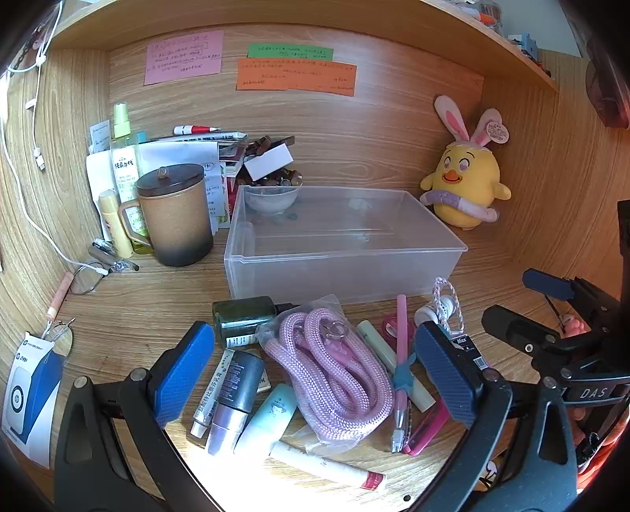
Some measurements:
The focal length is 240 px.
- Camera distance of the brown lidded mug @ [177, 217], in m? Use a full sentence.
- From the viewpoint of this photo, the brown lidded mug @ [177, 217] is 0.240 metres away.
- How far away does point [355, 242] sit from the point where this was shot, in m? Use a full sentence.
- Looking through the camera, point [355, 242] is about 0.359 metres away.
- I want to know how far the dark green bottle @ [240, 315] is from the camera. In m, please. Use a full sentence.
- The picture puts the dark green bottle @ [240, 315] at a depth of 0.185 metres.
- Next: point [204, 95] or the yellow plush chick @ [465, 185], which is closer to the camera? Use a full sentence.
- Of point [204, 95] and the yellow plush chick @ [465, 185], nearest the camera position is point [204, 95].
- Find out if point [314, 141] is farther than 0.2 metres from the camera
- Yes.
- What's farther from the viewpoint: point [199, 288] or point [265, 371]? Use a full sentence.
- Ranking point [199, 288] and point [265, 371] by depth, the farther comes out as point [199, 288].
